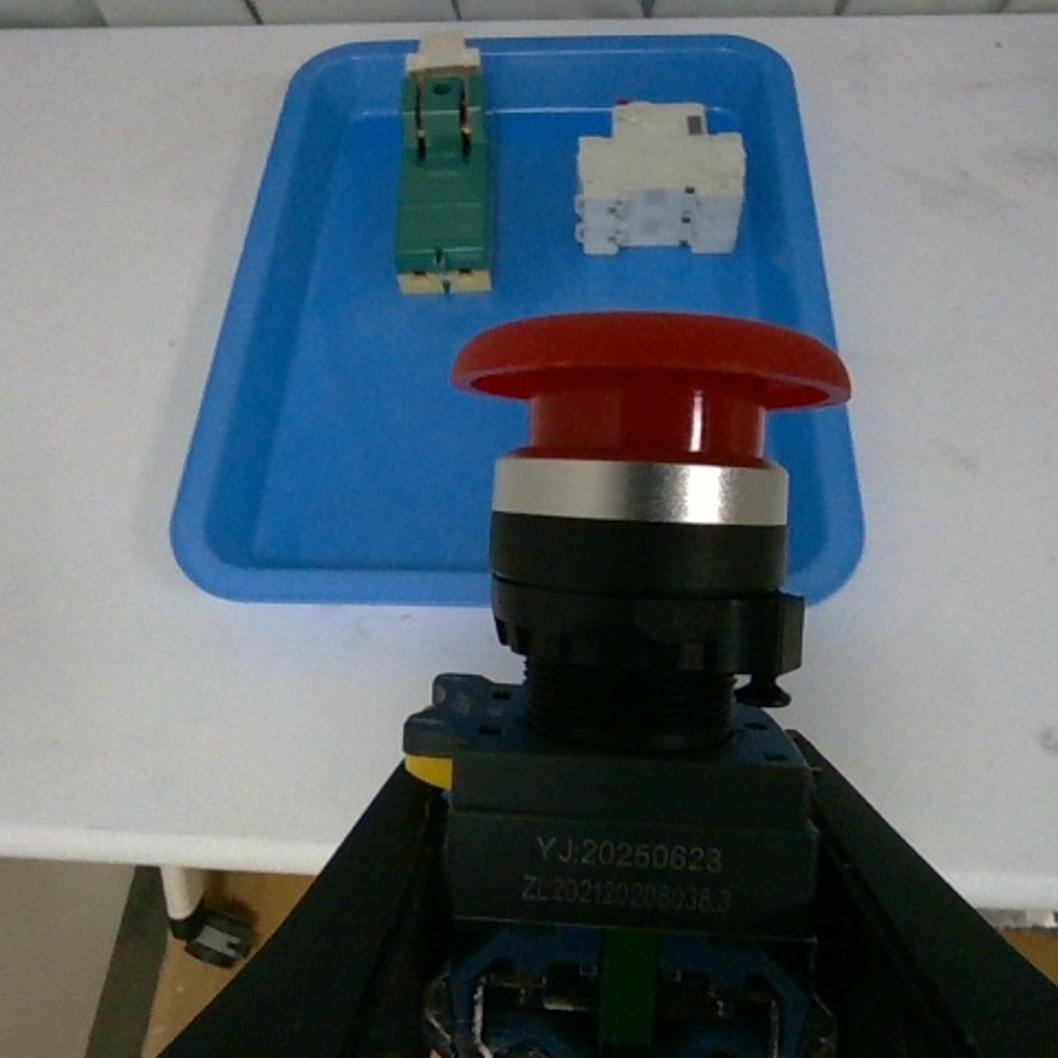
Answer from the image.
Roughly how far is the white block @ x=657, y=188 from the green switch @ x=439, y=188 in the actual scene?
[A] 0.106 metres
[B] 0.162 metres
[A] 0.106 metres

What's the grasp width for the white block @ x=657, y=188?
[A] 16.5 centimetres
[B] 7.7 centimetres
[B] 7.7 centimetres

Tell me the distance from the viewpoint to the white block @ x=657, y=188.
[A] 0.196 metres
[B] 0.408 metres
[B] 0.408 metres

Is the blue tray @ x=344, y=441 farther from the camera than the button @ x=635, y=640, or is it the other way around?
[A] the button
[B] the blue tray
[B] the blue tray

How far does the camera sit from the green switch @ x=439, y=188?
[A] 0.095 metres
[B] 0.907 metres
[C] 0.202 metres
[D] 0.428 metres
[D] 0.428 metres

